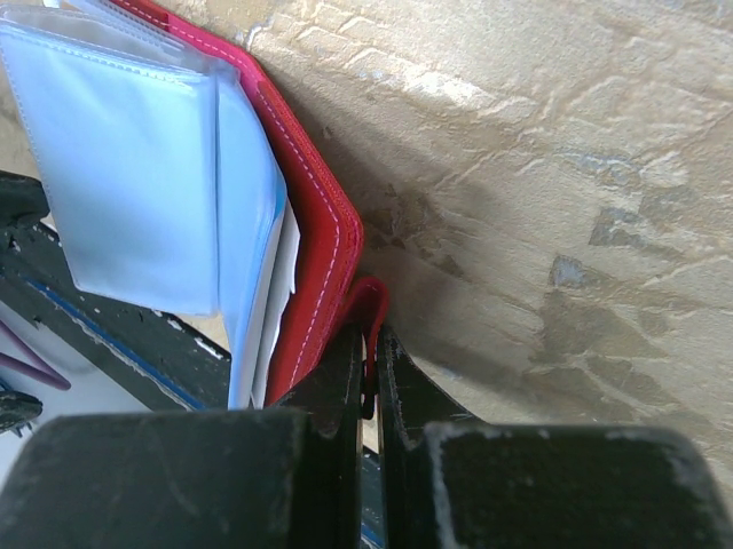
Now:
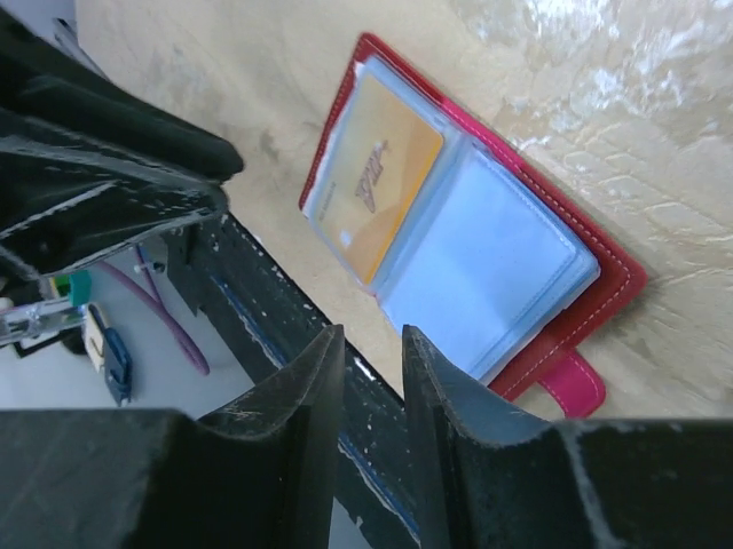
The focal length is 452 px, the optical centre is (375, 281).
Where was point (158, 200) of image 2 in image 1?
out of view
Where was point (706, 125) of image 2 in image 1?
out of view
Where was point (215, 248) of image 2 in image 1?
[17, 249]
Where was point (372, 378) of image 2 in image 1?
[220, 355]
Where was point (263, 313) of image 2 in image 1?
[97, 310]
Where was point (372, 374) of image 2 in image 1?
[219, 351]
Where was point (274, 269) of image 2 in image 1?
hidden
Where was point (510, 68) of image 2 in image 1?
out of view
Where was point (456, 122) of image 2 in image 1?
[164, 23]
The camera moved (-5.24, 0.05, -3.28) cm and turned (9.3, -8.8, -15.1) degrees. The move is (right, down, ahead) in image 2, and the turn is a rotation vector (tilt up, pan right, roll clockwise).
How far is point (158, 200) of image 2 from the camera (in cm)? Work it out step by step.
Same point in image 1: out of view, so can't triangulate
Depth ≈ 15.6 cm
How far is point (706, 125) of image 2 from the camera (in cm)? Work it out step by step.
Same point in image 1: out of view, so can't triangulate
Depth ≈ 12.4 cm
